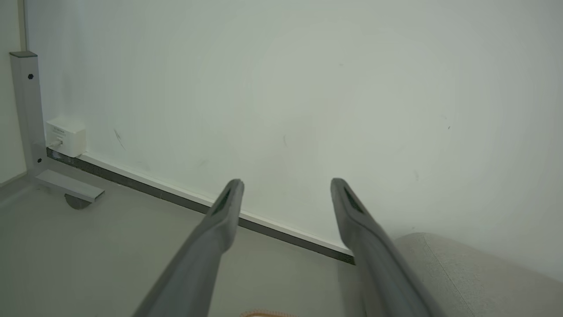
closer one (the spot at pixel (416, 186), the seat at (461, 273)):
the seat at (461, 273)
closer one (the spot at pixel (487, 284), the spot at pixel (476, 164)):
the spot at pixel (487, 284)
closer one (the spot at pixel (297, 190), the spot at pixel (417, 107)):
the spot at pixel (417, 107)
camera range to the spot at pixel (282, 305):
601 mm
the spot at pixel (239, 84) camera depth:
562 mm
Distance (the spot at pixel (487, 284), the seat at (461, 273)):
55 mm
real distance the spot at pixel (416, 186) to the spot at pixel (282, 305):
551 mm
